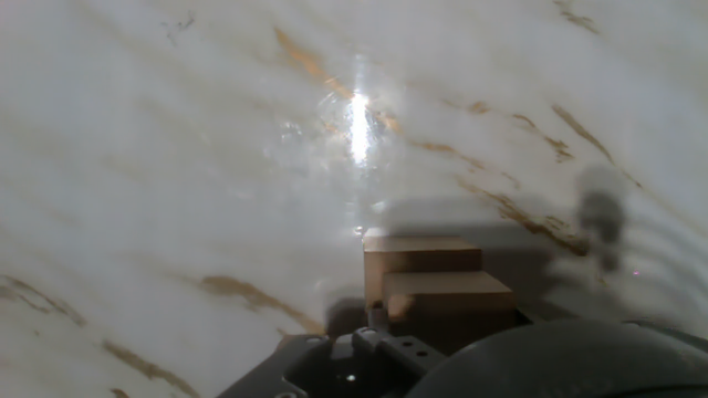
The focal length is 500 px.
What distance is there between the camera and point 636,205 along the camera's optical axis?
0.990 ft

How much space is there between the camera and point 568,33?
0.976ft

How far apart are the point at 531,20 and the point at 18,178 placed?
1.067 ft

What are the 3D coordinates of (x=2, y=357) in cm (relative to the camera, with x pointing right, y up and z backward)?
(-22.5, -9.8, -31.3)

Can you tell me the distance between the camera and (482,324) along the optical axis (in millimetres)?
180

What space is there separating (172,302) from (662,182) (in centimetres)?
30.6

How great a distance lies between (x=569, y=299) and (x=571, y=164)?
3.22 inches

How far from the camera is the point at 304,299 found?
0.308 m

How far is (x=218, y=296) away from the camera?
0.309 metres

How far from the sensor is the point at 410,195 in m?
0.304

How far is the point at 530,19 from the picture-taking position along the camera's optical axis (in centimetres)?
29.8

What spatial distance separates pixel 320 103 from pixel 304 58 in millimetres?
29

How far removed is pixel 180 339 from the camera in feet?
1.019

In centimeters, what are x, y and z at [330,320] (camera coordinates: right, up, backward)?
(-1.9, -7.3, -30.8)

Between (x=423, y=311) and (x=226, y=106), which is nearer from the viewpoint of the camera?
(x=423, y=311)

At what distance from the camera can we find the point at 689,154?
300mm

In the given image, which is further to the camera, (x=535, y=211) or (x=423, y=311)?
(x=535, y=211)

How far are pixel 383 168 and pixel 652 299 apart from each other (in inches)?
7.12

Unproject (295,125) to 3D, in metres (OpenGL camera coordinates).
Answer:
(-0.040, 0.046, -0.303)

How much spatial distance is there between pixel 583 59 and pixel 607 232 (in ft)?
0.344
